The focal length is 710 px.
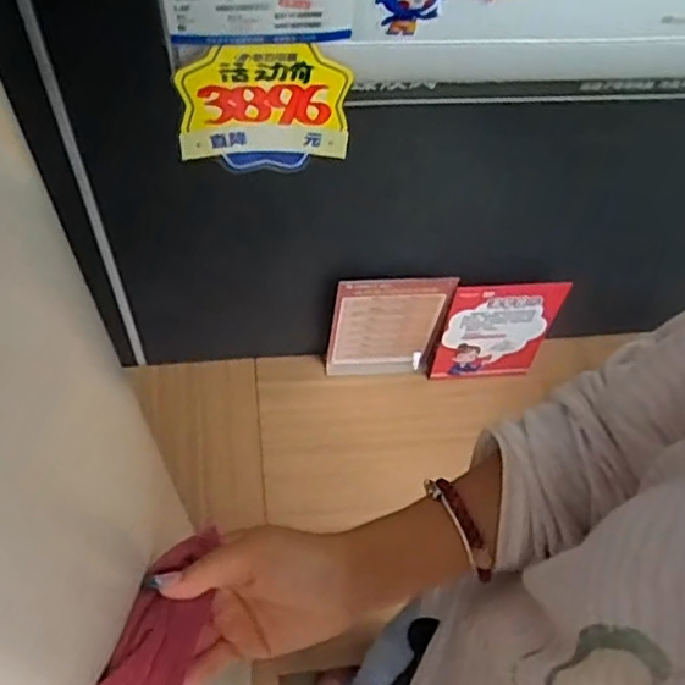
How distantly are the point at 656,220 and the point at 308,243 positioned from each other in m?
0.545

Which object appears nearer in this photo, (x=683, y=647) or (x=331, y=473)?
(x=683, y=647)

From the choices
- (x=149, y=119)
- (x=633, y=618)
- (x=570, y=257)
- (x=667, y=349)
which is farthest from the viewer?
(x=570, y=257)

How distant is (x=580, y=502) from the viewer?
1.288 feet

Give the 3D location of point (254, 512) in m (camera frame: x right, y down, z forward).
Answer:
(-0.170, 0.328, 1.364)

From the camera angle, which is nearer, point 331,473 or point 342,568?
point 342,568

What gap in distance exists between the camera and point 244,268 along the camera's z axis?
4.179 ft

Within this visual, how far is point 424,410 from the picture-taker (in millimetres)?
1485

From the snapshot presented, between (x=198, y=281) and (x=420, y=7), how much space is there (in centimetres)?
81.4

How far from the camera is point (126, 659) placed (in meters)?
0.345

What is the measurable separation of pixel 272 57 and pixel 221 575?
1.372ft

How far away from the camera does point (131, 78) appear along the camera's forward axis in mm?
1005

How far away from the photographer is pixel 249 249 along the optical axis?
1.238 metres

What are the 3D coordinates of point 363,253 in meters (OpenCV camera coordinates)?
(0.035, -0.153, 1.218)

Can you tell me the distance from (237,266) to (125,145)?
29.0cm

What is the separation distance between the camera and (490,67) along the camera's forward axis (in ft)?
2.203

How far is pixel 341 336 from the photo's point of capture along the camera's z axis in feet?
4.645

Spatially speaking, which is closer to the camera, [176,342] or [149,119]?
[149,119]

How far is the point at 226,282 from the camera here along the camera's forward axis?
4.271 feet

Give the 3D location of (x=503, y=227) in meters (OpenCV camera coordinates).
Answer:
(0.251, -0.179, 1.113)

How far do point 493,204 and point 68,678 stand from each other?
0.881m

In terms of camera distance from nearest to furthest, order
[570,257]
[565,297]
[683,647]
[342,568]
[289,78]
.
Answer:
[683,647], [342,568], [289,78], [570,257], [565,297]

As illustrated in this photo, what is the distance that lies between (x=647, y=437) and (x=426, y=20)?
397mm
